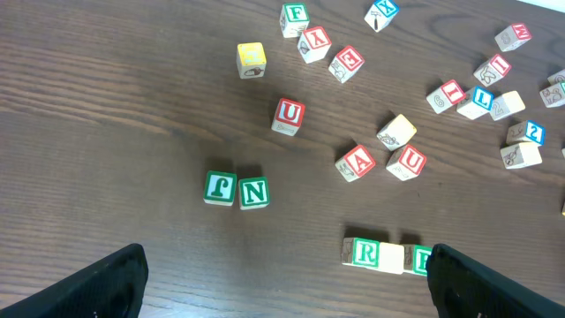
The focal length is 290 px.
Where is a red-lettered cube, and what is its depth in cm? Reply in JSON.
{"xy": [289, 114], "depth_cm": 33.1}
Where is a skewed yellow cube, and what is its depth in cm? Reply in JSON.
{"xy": [252, 60], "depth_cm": 34.1}
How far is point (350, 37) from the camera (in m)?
0.418
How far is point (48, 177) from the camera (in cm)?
29.0
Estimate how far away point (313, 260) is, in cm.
32.2
